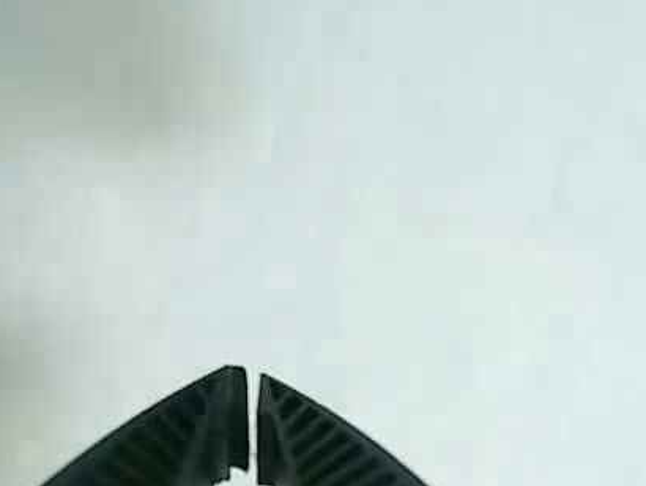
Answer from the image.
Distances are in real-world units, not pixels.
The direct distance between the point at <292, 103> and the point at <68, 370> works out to 0.090 metres.
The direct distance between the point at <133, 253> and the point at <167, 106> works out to 0.038 metres.
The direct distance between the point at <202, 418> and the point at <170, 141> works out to 0.082 metres.
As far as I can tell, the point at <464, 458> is 0.200 metres from the camera.
